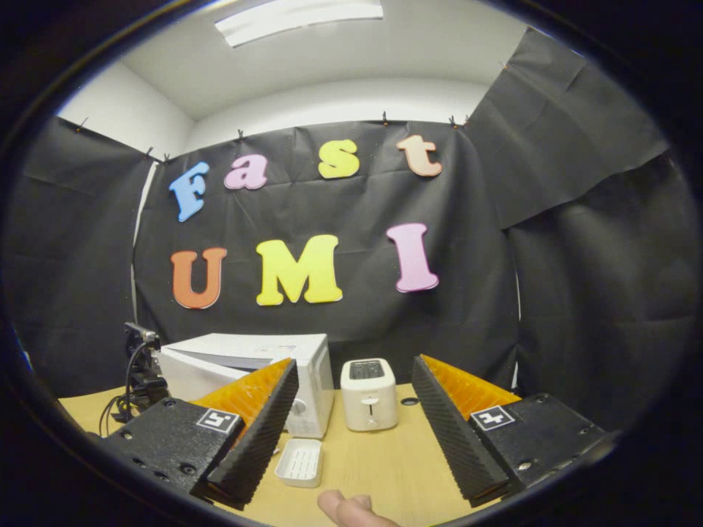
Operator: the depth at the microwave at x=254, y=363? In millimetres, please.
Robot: 445 millimetres
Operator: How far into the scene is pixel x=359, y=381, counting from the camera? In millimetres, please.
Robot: 491 millimetres
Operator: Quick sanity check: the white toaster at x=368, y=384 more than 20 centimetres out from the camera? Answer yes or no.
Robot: Yes
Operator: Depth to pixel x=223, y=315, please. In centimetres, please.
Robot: 88.0 centimetres
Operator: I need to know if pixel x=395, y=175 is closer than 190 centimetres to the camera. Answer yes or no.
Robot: Yes
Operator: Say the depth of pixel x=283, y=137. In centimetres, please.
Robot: 106.7 centimetres
